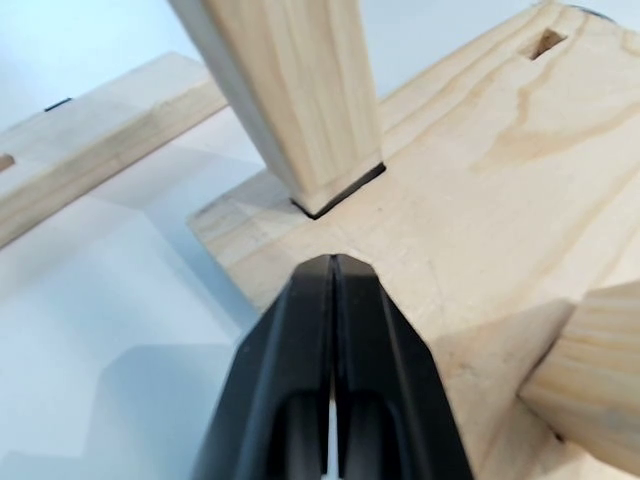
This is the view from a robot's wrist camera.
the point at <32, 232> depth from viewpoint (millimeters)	155
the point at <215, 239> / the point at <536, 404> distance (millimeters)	110
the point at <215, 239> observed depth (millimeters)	112
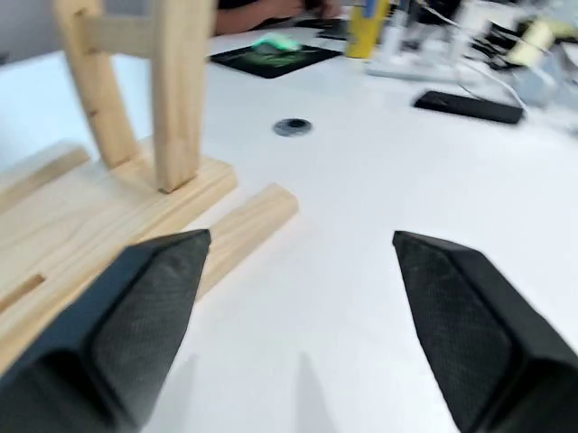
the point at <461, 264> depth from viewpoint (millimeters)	65
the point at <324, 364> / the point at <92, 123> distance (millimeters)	273
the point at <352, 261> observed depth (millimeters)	199
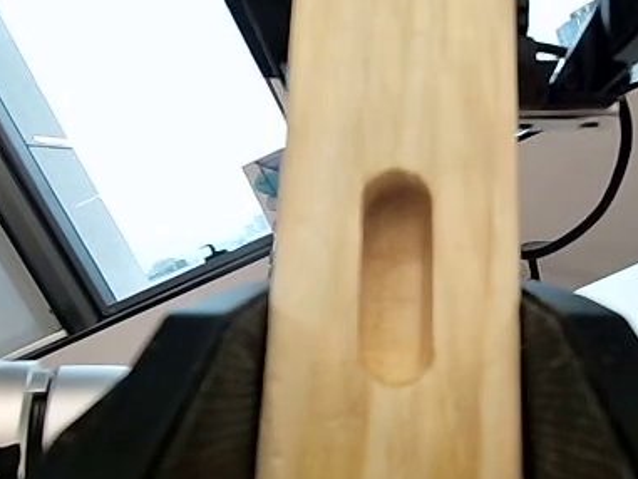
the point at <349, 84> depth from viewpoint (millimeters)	87
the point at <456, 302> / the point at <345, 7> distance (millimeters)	55
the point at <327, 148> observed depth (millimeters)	84
